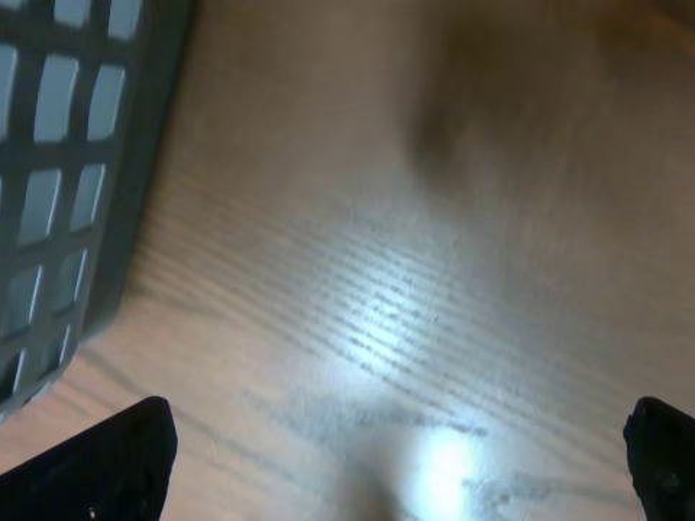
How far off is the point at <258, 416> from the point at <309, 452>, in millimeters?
33
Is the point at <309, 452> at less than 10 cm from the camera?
No.
